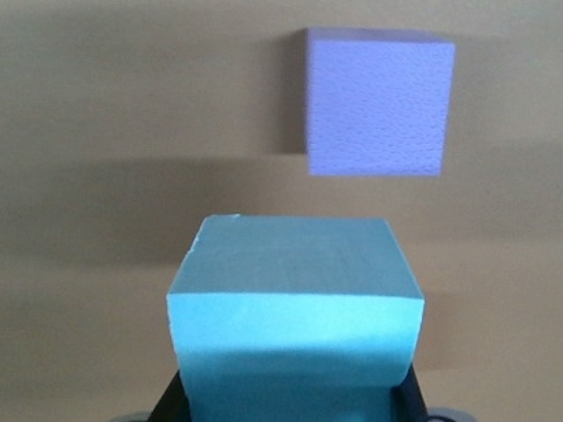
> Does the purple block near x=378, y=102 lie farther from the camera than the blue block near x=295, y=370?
Yes
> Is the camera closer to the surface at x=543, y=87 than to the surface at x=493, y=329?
Yes
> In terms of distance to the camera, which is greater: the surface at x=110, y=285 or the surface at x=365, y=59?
surface at x=110, y=285
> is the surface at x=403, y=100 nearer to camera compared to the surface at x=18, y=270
Yes
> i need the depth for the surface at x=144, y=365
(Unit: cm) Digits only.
35.5
